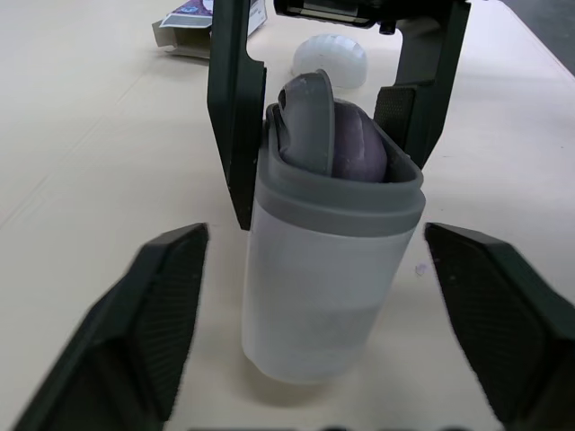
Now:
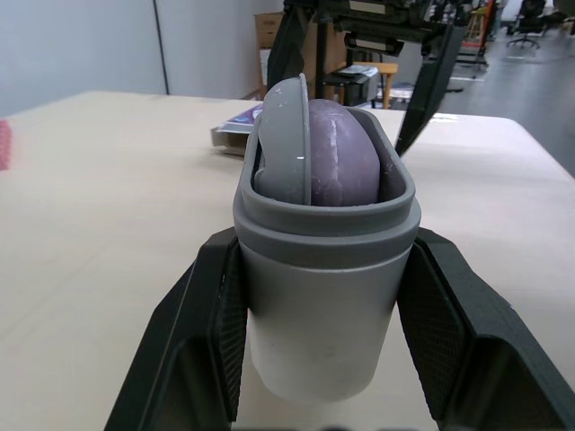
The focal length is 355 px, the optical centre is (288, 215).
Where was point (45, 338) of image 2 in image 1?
out of view
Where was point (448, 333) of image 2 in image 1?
on the gripper
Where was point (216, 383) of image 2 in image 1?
on the gripper
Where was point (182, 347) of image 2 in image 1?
on the gripper
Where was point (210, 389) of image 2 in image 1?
on the gripper
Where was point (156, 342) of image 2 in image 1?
on the gripper
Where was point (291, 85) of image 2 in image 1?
on the gripper
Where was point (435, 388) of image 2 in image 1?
on the gripper
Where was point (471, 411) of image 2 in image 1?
on the gripper
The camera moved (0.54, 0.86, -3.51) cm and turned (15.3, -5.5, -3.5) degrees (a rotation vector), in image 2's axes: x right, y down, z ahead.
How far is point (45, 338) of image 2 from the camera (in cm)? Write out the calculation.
In image 1: out of view, so can't triangulate
Depth ≈ 19.2 cm
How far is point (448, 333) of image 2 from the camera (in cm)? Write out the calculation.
In image 1: it moves with the camera, so can't triangulate
Depth ≈ 6.2 cm
